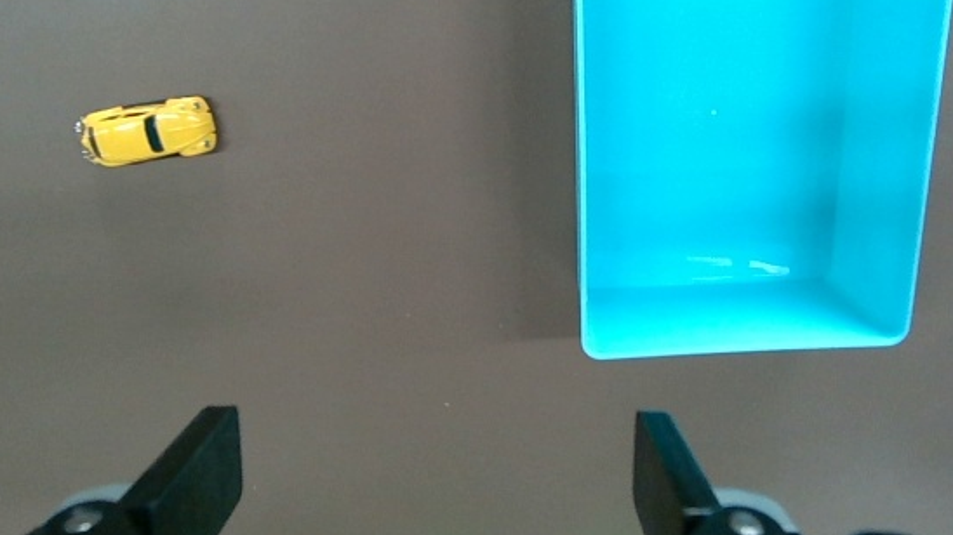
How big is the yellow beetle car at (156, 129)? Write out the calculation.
Physical size ≈ 10.7 cm
Endpoints: (82, 140), (214, 122)
Size in pixels = √((214 - 82)² + (140 - 122)²) = 133 px
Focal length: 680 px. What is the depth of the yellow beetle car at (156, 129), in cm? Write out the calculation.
Depth = focal length · physical size / size in pixels = 680 · 10.7 / 133 = 54.7 cm
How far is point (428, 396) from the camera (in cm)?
61.7
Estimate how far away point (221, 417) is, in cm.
14.2
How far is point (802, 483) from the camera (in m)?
0.64
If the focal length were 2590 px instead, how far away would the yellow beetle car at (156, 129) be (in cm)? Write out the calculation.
Depth = focal length · physical size / size in pixels = 2590 · 10.7 / 133 = 208.4 cm
